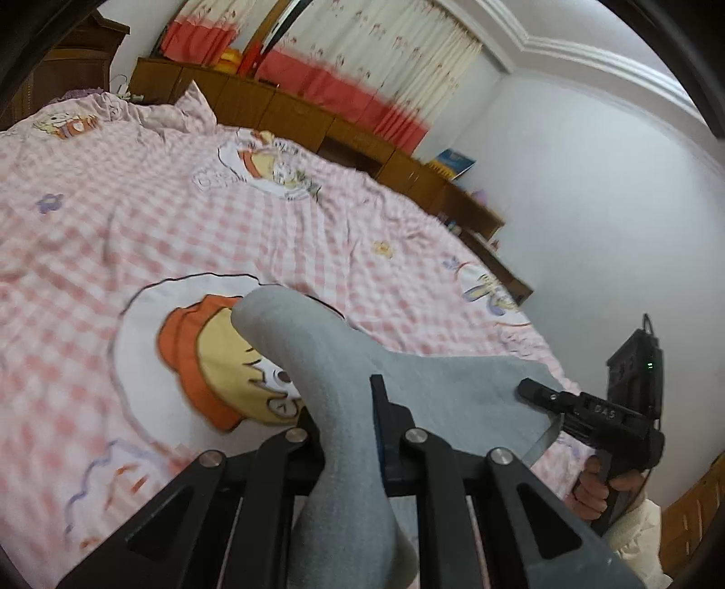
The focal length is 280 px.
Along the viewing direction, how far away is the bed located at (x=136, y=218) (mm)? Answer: 292 mm
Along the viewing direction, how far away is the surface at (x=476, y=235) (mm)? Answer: 2005 mm
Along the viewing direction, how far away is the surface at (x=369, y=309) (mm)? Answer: 445 mm
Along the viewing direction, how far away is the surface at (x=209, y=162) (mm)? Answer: 502 mm
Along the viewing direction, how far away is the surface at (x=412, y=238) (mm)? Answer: 805 mm
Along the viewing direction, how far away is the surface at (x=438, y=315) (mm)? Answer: 549 mm
